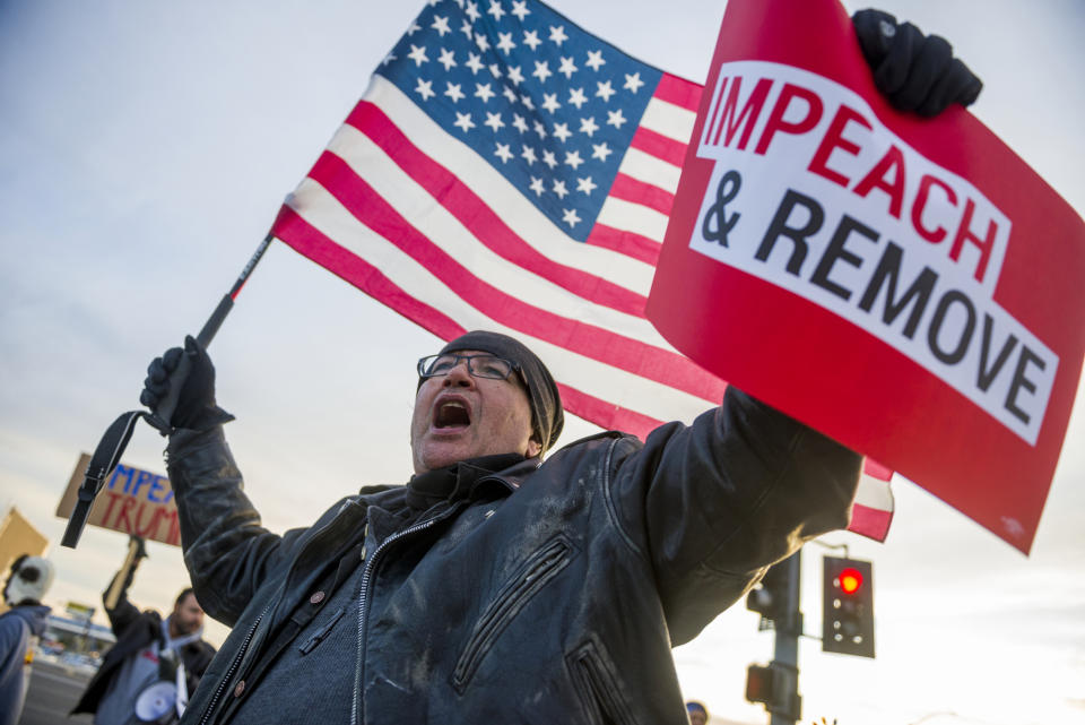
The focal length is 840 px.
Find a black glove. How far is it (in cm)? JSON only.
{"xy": [913, 65], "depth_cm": 61.4}
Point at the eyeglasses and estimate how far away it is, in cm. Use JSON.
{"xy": [472, 365], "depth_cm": 110.4}
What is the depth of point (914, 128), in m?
0.614
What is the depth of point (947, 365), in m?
0.567
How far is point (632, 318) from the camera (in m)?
1.619
